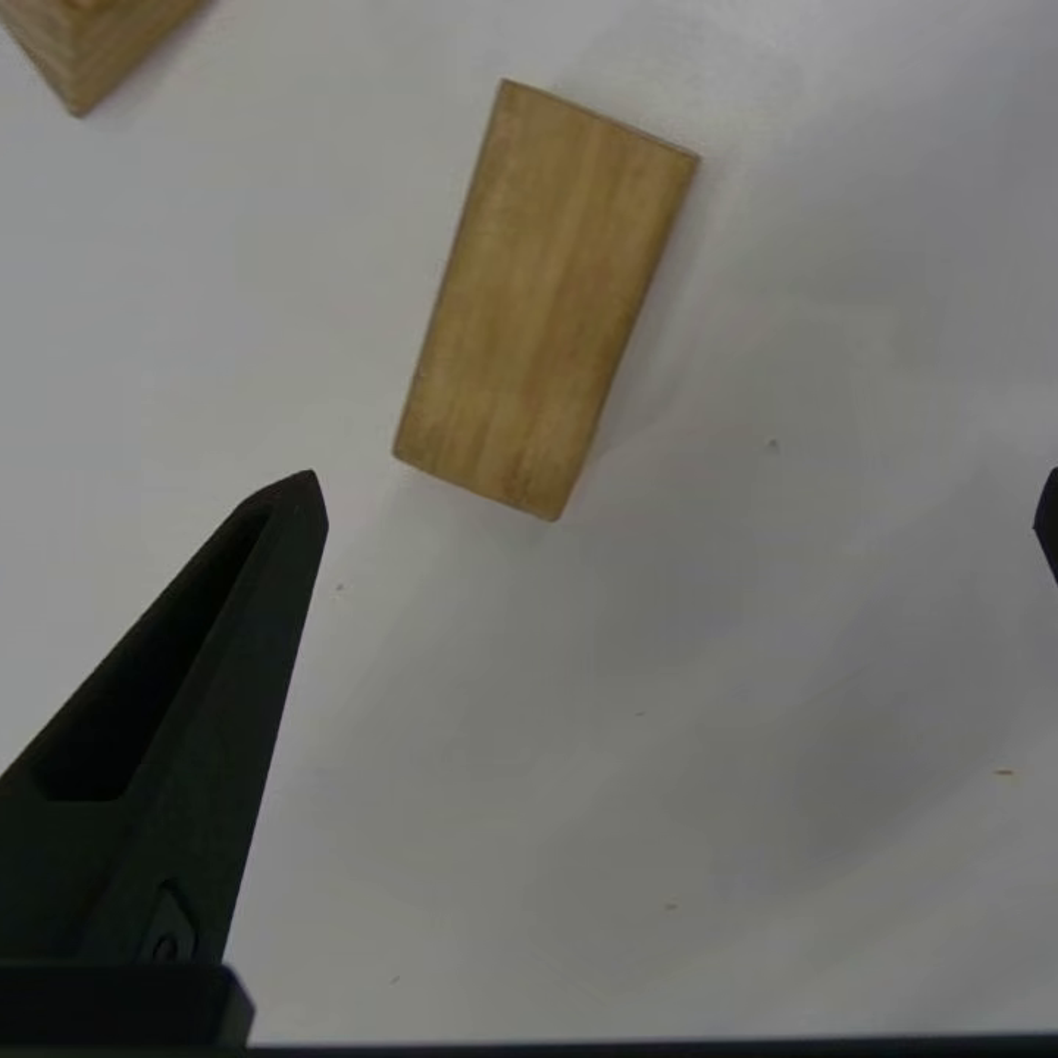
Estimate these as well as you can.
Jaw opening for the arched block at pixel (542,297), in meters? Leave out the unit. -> 0.029
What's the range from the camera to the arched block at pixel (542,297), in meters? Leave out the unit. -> 0.140
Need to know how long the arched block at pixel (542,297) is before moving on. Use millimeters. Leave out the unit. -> 59
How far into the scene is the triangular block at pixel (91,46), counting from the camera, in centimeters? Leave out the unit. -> 15.2
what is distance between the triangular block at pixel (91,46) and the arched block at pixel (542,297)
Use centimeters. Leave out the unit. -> 8.8
